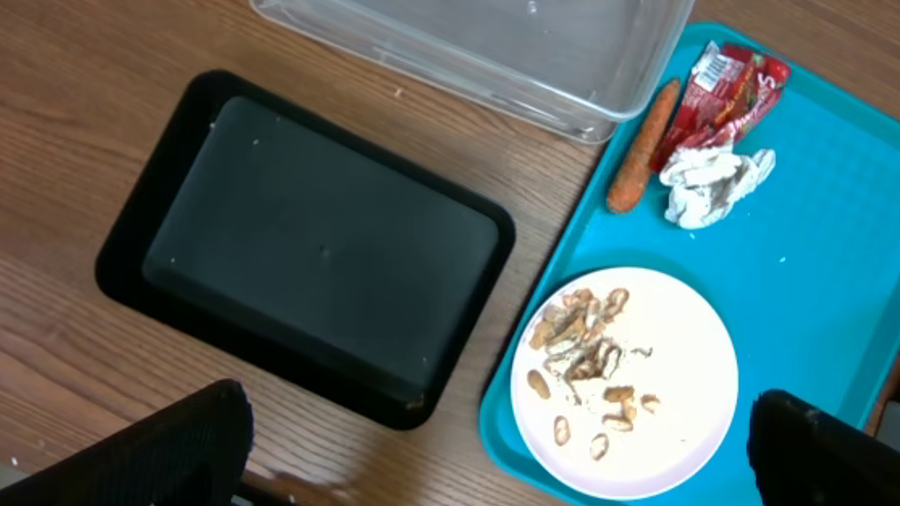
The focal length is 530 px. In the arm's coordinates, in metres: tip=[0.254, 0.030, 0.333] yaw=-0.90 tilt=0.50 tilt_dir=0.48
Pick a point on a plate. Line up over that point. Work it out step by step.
Plate: at (668, 322)
Going straight down, the gripper lands at: (459, 279)
Gap right in the image ≈ 0.173 m
Gap up in the image ≈ -0.035 m
Image right, in the arm's axes = (cos(yaw), sin(yaw)) = (cos(-0.90), sin(-0.90)) = (0.622, -0.783)
Image up, in the arm's axes = (-sin(yaw), cos(yaw)) = (0.783, 0.622)
Move = gap right × image right + gap up × image up = 0.173 × (0.622, -0.783) + (-0.035) × (0.783, 0.622) = (0.080, -0.157) m
Goal = tip + move = (0.254, 0.030) + (0.080, -0.157) = (0.334, -0.127) m
Length of the move = √(0.080² + (-0.157)²) = 0.176 m
Already lined up (within 0.02 m)? 0.176 ≥ 0.02, so no
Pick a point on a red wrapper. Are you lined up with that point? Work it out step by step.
Red wrapper: at (732, 94)
Going straight down, the gripper lands at: (459, 279)
Gap right in the image ≈ 0.226 m
Gap up in the image ≈ 0.155 m
Image right, in the arm's axes = (cos(yaw), sin(yaw)) = (cos(-0.90), sin(-0.90)) = (0.622, -0.783)
Image up, in the arm's axes = (-sin(yaw), cos(yaw)) = (0.783, 0.622)
Move = gap right × image right + gap up × image up = 0.226 × (0.622, -0.783) + 0.155 × (0.783, 0.622) = (0.262, -0.081) m
Goal = tip + move = (0.254, 0.030) + (0.262, -0.081) = (0.516, -0.051) m
Length of the move = √(0.262² + (-0.081)²) = 0.274 m
Lined up (within 0.02 m)? 0.274 ≥ 0.02, so no
